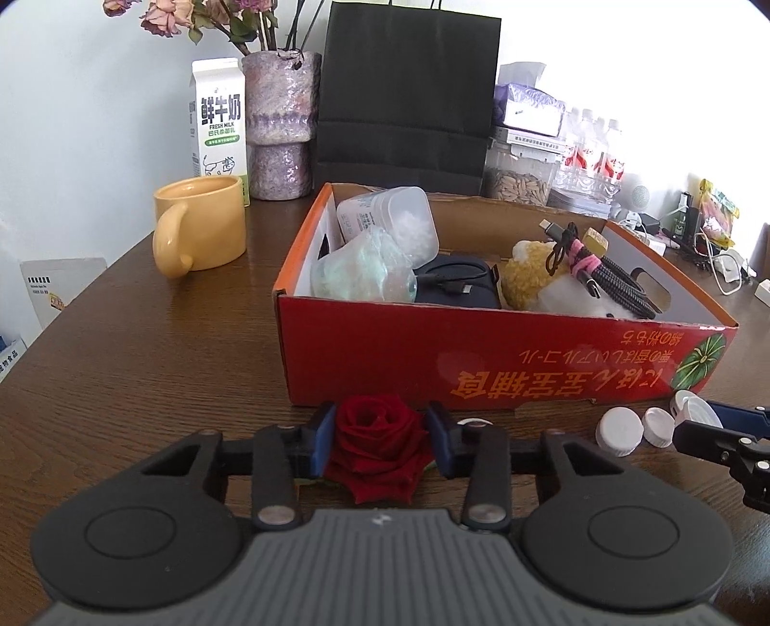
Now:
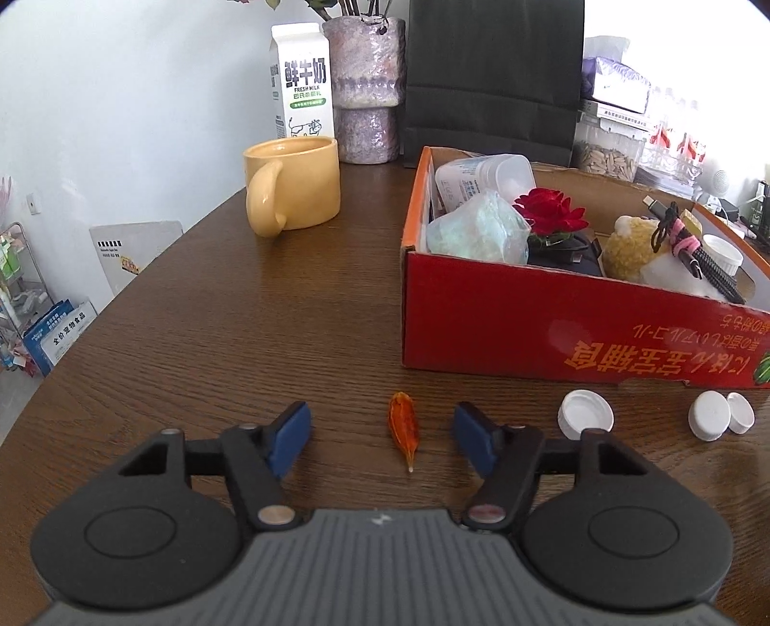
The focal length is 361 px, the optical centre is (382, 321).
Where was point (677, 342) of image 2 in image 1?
[572, 363]
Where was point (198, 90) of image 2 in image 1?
[123, 124]
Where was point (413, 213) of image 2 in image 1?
[295, 254]
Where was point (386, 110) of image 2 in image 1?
[298, 146]
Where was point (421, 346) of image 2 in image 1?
[304, 385]
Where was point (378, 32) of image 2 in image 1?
[293, 67]
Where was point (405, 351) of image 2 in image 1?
[289, 390]
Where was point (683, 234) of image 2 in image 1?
[582, 254]
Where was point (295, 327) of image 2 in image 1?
[193, 368]
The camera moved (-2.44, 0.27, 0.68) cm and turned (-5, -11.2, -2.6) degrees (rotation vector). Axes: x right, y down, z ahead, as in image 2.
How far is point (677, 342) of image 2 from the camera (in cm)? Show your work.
In image 1: (572, 363)
Lens distortion: too large to triangulate
Depth by eye ~ 14.5 cm
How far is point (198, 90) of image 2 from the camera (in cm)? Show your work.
In image 1: (123, 124)
Lens distortion: too large to triangulate
Depth by eye ~ 54.8 cm
